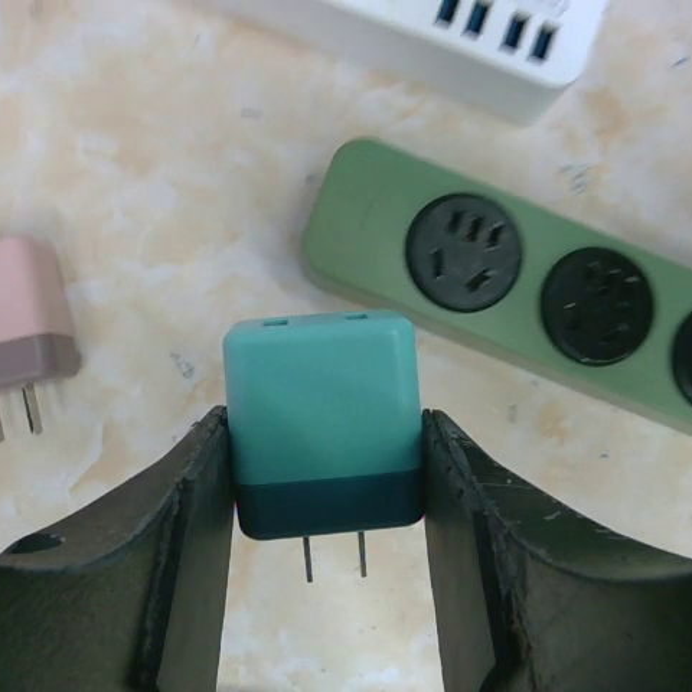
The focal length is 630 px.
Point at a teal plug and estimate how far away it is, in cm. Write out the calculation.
Pixel: (319, 368)
Edge pixels: (316, 314), (333, 531)
Size in pixels = sqrt((333 - 316)^2 + (531 - 314)^2) = 218 px
Real size ≈ 4.6 cm
Depth = focal length * real size / size in pixels = 630 * 4.6 / 218 = 13.3 cm
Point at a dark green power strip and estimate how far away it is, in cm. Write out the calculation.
Pixel: (434, 245)
Edge pixels: (608, 400), (666, 258)
Size in pixels = sqrt((666 - 608)^2 + (400 - 258)^2) = 153 px
Real size ≈ 4.8 cm
Depth = focal length * real size / size in pixels = 630 * 4.8 / 153 = 19.8 cm
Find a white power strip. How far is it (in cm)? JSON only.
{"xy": [498, 51], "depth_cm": 19.0}
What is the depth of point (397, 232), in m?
0.190
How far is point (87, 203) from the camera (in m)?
0.214
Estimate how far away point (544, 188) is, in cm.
22.1
